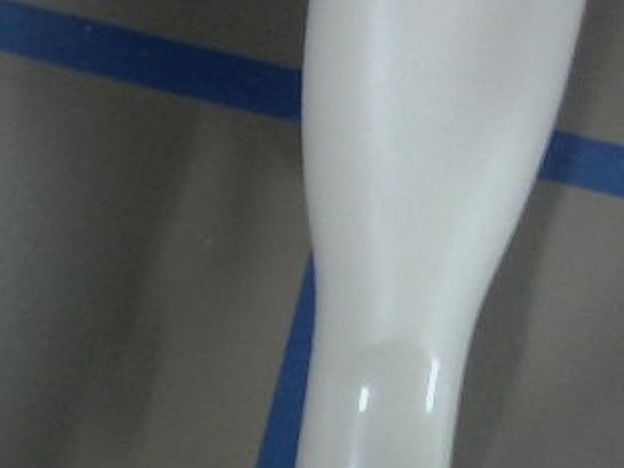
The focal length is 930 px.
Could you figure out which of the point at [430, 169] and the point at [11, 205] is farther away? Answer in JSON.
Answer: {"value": "point at [11, 205]"}
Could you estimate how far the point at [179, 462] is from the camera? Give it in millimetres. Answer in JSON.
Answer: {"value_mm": 200}
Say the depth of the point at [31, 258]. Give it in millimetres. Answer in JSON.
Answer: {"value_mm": 190}
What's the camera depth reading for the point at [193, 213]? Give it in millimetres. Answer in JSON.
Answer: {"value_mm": 188}
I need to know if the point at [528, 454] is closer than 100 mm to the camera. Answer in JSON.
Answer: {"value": false}
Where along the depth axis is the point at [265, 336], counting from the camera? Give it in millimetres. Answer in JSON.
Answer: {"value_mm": 194}
